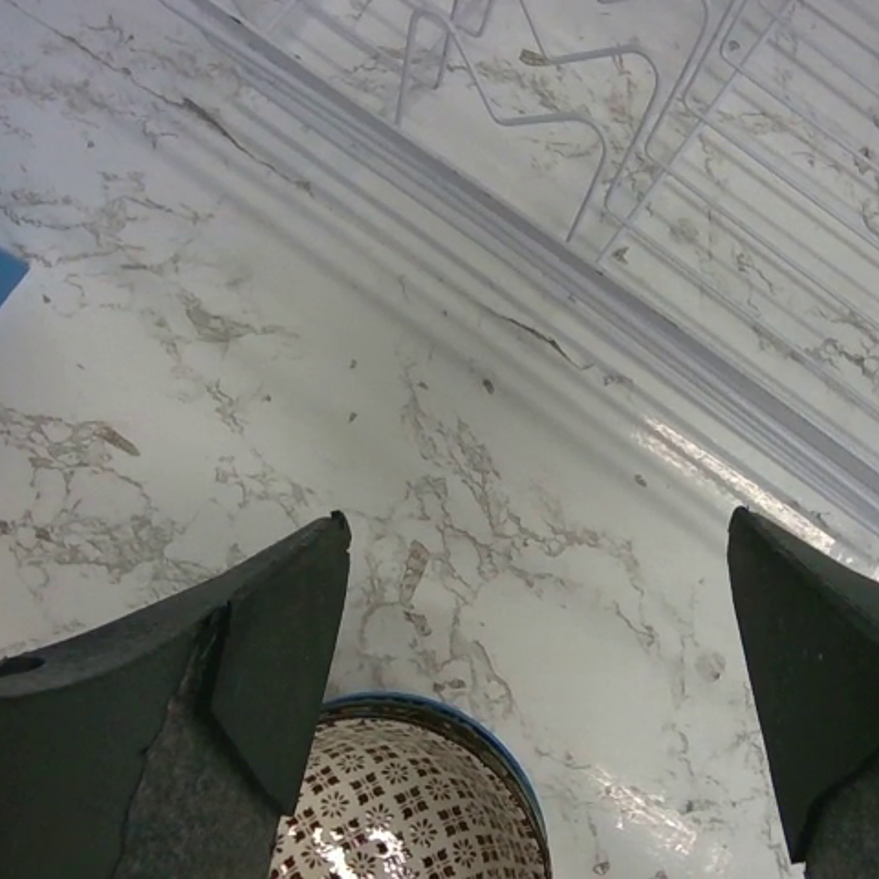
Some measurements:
Query: Compared with the right side of the image, does the left side show less or more of the dish rack at (837,211)?
Result: Less.
Query: Suppose you stand behind the camera facing the same way. Which shoulder, left or right, is the dish rack at (837,211) closer to?
Result: Right.
